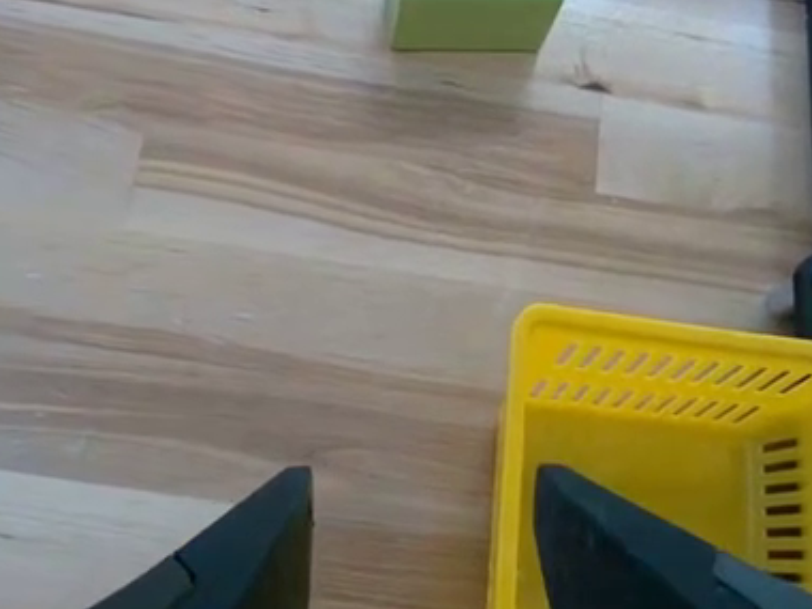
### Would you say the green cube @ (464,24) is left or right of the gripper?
The green cube @ (464,24)? right.

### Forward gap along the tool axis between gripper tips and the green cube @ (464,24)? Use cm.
Roughly 19.6 cm.

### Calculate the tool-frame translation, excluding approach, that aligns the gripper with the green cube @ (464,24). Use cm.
It's 2.6 cm right and 8.9 cm up.

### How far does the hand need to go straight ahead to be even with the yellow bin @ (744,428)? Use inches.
Around 4.7 in to go.

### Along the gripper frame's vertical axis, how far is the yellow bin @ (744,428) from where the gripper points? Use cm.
Move the gripper 4.4 cm down.

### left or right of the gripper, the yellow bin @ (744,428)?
Right, I think.

